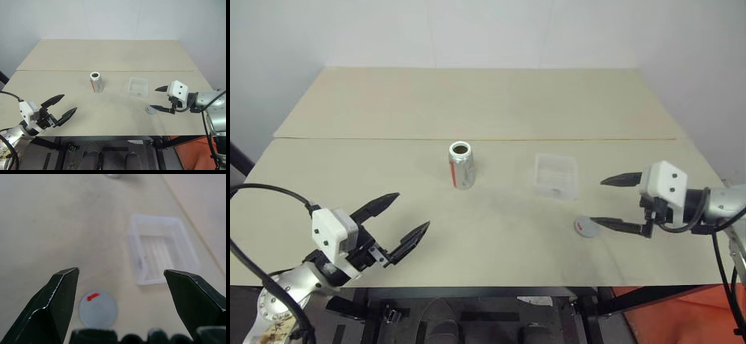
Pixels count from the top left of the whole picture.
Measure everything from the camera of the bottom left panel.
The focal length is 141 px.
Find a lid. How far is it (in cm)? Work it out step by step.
Pixel: (98, 308)
Endpoints: (76, 307), (117, 310)
Apparent size = √((117 − 76)² + (310 − 307)²) = 41 px
True size ≈ 5.2 cm
Depth = focal length × true size / apparent size = 141 × 5.2 / 41 = 17.9 cm
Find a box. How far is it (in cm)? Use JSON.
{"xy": [161, 253], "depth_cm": 25.7}
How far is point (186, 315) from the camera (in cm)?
7.7
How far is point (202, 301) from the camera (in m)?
0.066
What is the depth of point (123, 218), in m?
0.265
